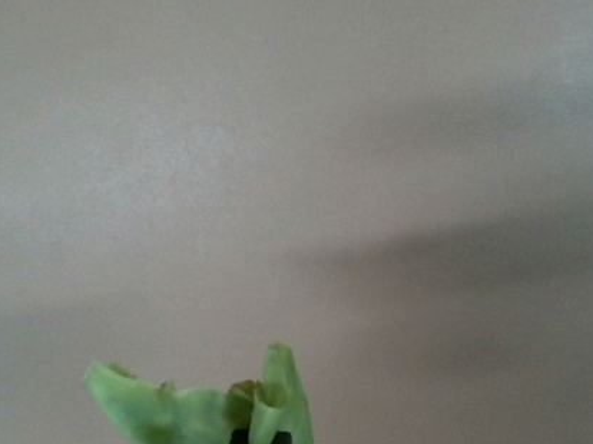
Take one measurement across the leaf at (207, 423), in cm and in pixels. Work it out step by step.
Physical size ≈ 5.7 cm
Opposite edges: (122, 433), (310, 412)
Apparent size = √((310 - 122)² + (433 - 412)²) = 189 px
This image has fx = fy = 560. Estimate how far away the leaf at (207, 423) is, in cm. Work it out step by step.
Distance from the camera = focal length × physical size / apparent size = 560 × 5.7 / 189 = 16.9 cm
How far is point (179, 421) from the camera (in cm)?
16.4
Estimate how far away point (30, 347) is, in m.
0.407
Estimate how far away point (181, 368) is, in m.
0.405
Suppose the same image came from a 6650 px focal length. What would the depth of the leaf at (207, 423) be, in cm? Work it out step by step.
Distance from the camera = focal length × physical size / apparent size = 6650 × 5.7 / 189 = 200.6 cm
